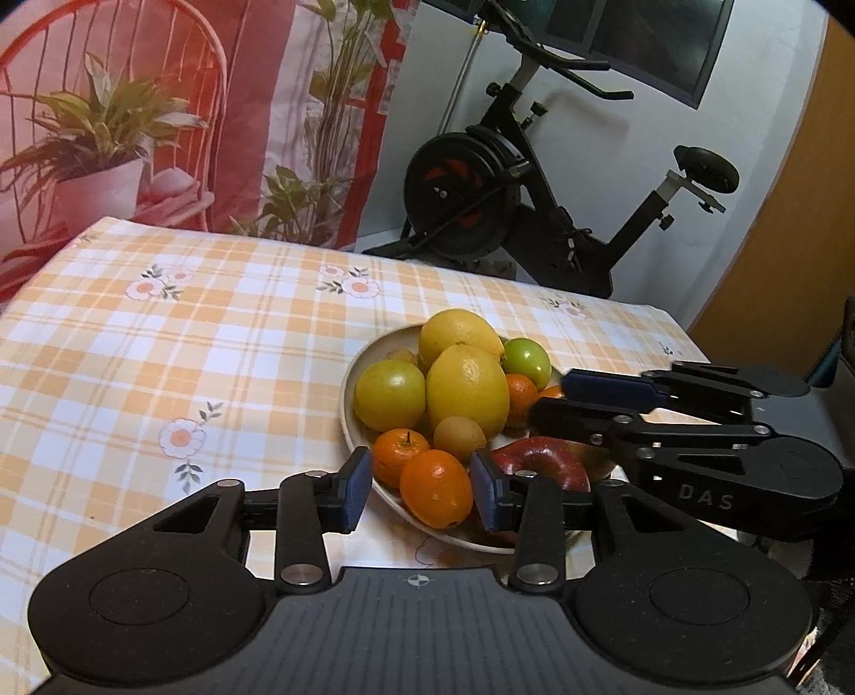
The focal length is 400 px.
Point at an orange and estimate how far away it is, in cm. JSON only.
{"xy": [434, 481], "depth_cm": 18.7}
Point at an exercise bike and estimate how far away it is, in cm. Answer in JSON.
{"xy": [464, 182], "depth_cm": 126.4}
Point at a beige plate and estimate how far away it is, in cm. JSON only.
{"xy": [470, 537], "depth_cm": 20.4}
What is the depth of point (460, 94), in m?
1.381
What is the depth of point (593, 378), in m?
0.191
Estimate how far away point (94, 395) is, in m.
0.208
